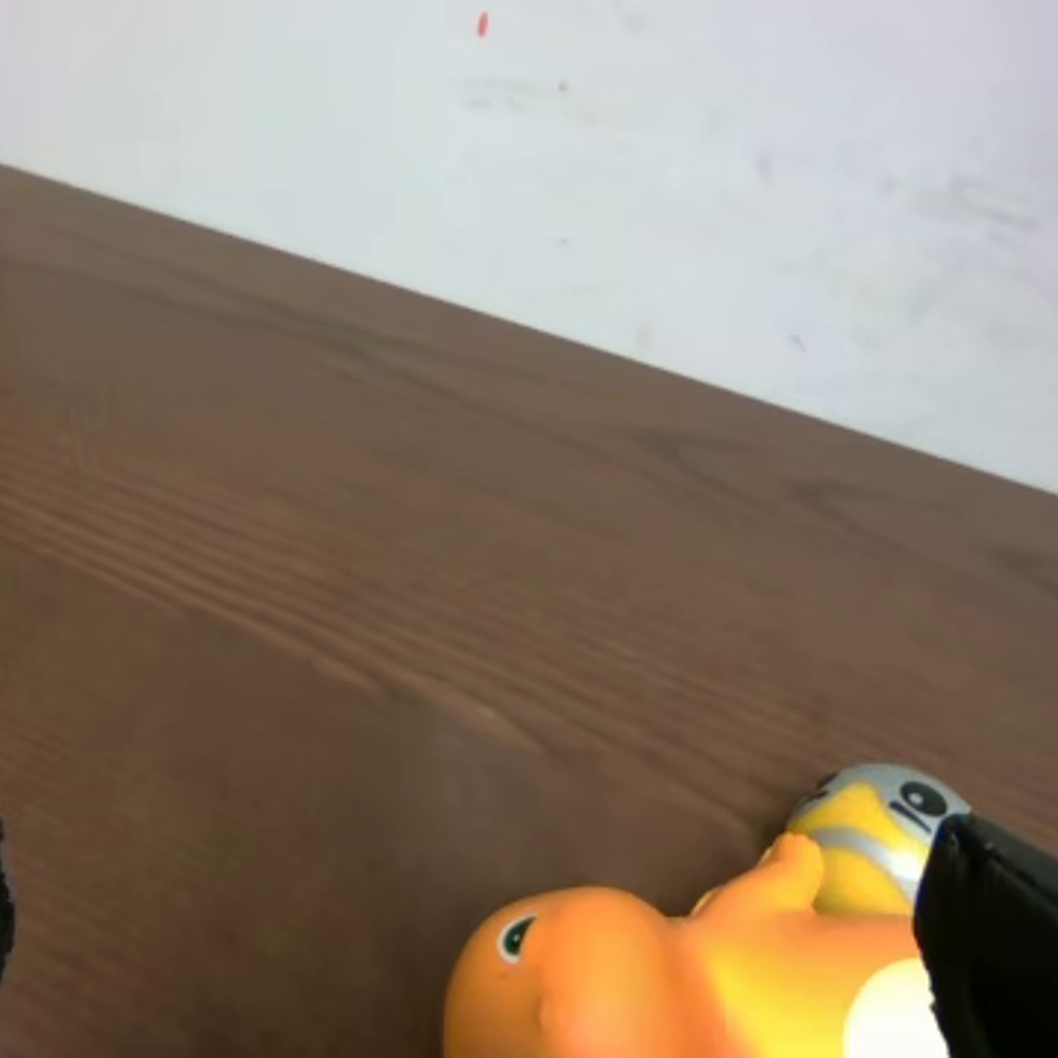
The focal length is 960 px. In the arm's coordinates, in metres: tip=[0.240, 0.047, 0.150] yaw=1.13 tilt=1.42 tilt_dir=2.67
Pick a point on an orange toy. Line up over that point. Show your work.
Orange toy: at (759, 980)
Spot straight below the gripper: below the picture
Gap right in the picture ≈ 0.092 m
Gap up in the picture ≈ 0.056 m
Picture right, in the arm's axes = (cos(yaw), sin(yaw)) = (cos(1.13), sin(1.13)) = (0.427, 0.904)
Picture up, in the arm's axes = (-sin(yaw), cos(yaw)) = (-0.904, 0.427)
Move = gap right × picture right + gap up × picture up = 0.092 × (0.427, 0.904) + 0.056 × (-0.904, 0.427) = (-0.011, 0.107) m
New position = tip + move = (0.240, 0.047) + (-0.011, 0.107) = (0.229, 0.154) m
Length of the move = √((-0.011)² + 0.107²) = 0.108 m
Lined up already (within 0.02 m)? 0.108 ≥ 0.02, so no
